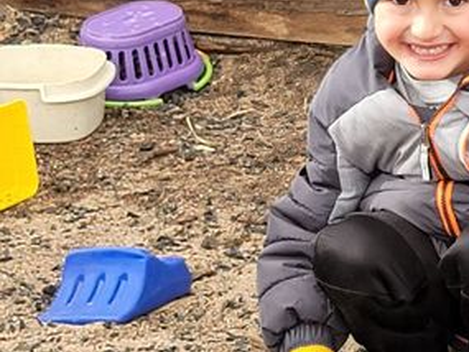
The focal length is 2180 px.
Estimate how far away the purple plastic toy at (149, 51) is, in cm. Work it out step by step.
Opposite edges: (81, 45), (179, 7)
Actual size ≈ 25.8 cm
Size in the image = √((179 - 81)² + (45 - 7)²) = 105 px
Depth = focal length · actual size / size in the image = 2180 · 25.8 / 105 = 535.7 cm
